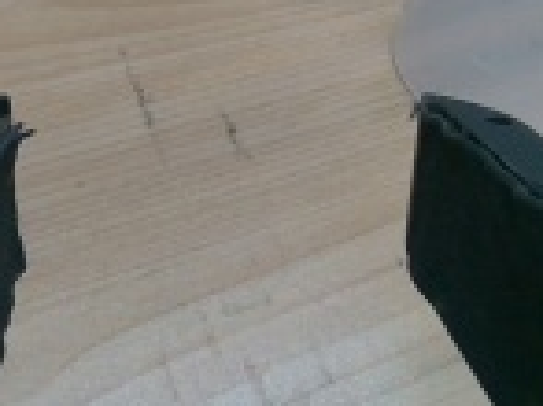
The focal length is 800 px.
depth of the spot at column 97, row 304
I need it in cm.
19.9 cm, roughly.
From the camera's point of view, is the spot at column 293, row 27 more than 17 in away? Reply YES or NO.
NO
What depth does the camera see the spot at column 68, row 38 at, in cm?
23.6 cm or so.
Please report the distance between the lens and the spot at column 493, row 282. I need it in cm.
It's roughly 9.1 cm from the lens.
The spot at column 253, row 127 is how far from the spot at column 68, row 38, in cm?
It comes to 6.4 cm.
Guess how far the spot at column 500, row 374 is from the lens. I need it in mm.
92 mm or so.
